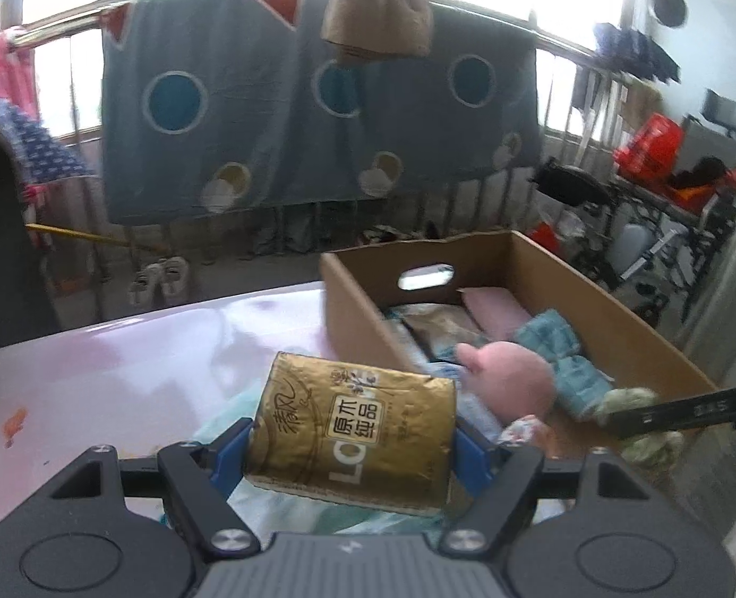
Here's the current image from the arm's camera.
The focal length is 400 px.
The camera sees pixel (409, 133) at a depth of 1.38 m.
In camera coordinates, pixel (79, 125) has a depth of 1.02 m.
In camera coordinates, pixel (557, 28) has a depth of 1.37 m.
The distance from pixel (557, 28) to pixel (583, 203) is 0.95 m.
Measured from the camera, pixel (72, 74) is 0.91 m away.
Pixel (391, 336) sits 0.32 m from the camera.
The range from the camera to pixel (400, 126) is 1.35 m.
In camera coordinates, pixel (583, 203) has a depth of 1.25 m.
